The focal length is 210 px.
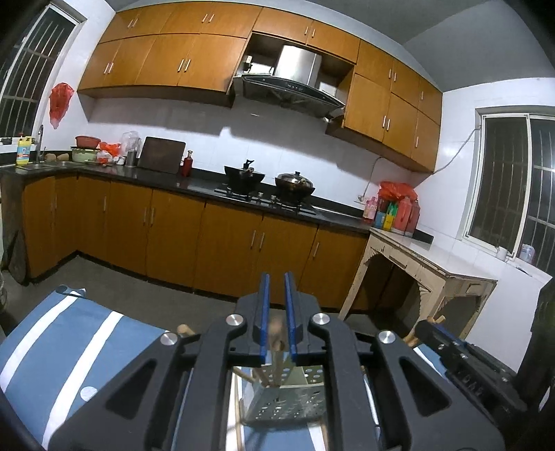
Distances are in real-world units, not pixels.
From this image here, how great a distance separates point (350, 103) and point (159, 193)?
5.093 ft

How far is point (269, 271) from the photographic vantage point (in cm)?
146.5

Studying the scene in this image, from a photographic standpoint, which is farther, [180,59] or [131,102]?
[131,102]

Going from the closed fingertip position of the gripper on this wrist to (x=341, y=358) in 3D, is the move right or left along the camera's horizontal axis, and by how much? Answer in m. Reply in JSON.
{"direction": "right", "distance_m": 0.021}

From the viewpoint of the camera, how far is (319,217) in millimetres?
1481

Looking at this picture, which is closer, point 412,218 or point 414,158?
point 414,158

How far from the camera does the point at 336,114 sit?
1547 millimetres

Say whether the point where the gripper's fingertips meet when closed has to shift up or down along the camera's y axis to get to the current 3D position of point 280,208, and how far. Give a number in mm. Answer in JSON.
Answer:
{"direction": "up", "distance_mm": 150}

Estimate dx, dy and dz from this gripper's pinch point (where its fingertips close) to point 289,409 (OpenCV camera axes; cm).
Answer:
(1.6, 20.9, 7.4)

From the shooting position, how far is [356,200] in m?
2.008

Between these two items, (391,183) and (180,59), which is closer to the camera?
(180,59)

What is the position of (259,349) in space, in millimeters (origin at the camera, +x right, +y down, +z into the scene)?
(-6, 43, 65)

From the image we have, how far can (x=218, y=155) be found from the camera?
1.736 m

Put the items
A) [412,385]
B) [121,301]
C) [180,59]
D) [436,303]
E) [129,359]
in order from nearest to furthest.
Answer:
[412,385], [129,359], [436,303], [121,301], [180,59]

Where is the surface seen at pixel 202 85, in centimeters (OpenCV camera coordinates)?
(-54.8, -103.1, 124.3)

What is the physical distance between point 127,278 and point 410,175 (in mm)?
2906

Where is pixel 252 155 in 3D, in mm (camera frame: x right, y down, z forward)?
(-214, -619, 1778)

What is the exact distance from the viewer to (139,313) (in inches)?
40.48

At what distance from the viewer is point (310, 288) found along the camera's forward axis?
154.9 centimetres

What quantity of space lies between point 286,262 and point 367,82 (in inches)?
63.71

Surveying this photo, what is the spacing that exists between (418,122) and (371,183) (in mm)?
813

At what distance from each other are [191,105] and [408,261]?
204.3 centimetres

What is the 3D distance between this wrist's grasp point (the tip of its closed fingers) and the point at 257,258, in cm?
131.5

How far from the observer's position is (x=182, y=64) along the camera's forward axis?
1.159m

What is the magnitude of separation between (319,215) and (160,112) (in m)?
1.691

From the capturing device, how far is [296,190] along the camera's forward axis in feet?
5.093

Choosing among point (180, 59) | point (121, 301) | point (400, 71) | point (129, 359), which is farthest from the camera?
point (400, 71)
